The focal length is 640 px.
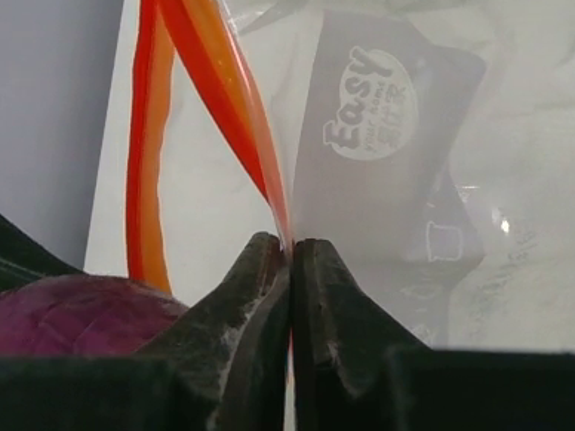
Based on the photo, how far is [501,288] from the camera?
35.6cm

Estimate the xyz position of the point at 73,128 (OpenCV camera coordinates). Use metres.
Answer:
(-0.236, -0.097, 0.707)

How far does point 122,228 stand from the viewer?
0.667 metres

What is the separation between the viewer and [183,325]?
0.095 meters

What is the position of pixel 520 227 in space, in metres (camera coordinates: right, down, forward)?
(0.130, 0.006, 0.353)

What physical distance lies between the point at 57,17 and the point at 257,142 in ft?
2.007

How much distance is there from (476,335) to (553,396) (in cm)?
34.3

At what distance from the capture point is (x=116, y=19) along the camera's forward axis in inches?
28.09

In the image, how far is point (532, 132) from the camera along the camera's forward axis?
35.2 cm

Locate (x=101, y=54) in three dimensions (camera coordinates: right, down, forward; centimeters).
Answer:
(-20.8, -18.1, 71.0)

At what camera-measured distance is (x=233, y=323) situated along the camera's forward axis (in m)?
0.093

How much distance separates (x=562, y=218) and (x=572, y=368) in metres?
0.343

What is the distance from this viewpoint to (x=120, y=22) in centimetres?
71.7

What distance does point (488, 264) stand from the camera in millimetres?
358

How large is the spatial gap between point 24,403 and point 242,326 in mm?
59

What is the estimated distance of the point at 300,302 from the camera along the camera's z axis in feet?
0.358
